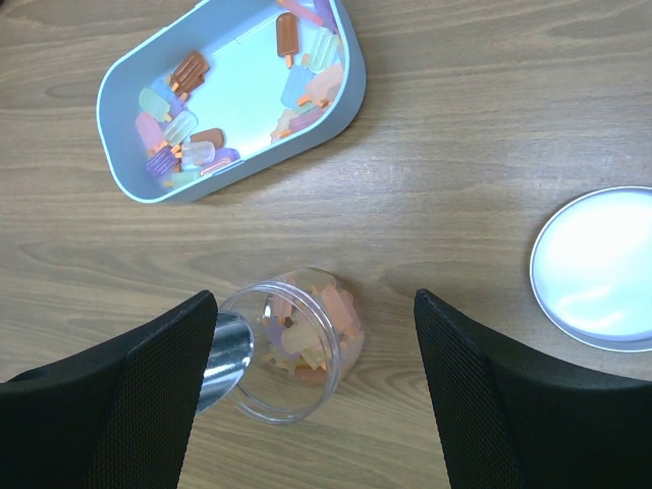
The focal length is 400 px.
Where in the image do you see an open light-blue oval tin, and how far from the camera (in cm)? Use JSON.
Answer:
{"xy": [336, 103], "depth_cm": 21.6}

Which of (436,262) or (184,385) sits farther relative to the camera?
(436,262)

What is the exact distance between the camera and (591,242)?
212 millimetres

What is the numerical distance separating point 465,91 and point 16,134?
0.41 metres

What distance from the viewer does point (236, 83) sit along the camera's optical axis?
28.2 cm

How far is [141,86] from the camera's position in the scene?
0.980 feet

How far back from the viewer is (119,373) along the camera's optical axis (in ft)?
0.27

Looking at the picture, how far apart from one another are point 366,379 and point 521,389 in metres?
0.22

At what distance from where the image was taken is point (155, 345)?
0.10 metres

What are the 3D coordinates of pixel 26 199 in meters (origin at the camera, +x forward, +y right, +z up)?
(0.390, -0.298, 0.047)

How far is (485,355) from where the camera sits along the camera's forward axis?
8.5 cm

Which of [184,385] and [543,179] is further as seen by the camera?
[543,179]

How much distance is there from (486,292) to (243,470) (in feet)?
0.79

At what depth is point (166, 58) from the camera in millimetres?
282

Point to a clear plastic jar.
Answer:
[301, 346]

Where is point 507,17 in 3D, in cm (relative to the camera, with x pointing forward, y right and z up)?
(21.9, 9.9, 12.7)

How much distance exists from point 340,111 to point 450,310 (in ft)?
0.48

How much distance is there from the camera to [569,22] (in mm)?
208
